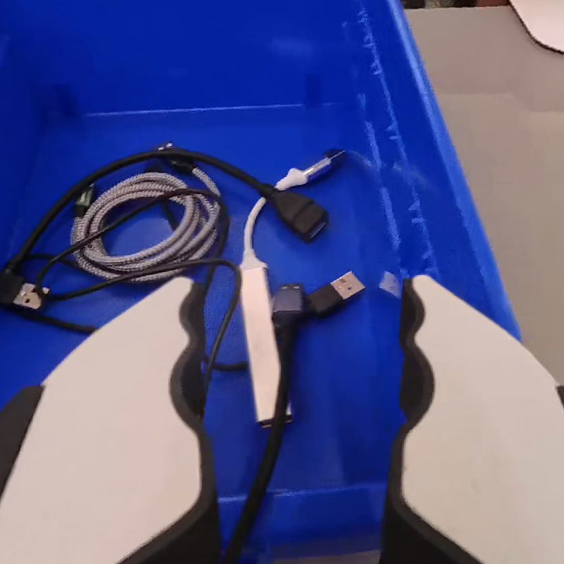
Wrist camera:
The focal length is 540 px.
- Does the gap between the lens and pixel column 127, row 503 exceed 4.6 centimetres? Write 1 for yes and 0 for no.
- 1
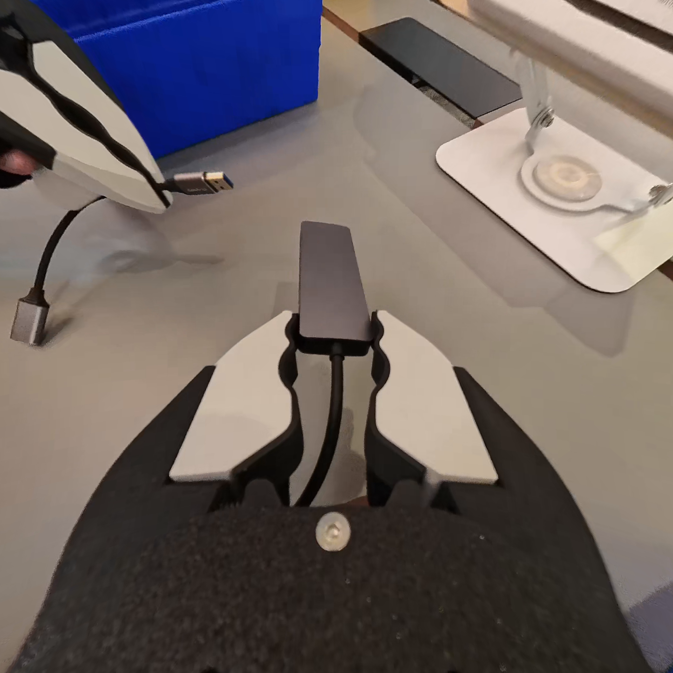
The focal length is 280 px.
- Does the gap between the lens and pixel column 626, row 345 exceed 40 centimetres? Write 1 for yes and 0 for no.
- 0
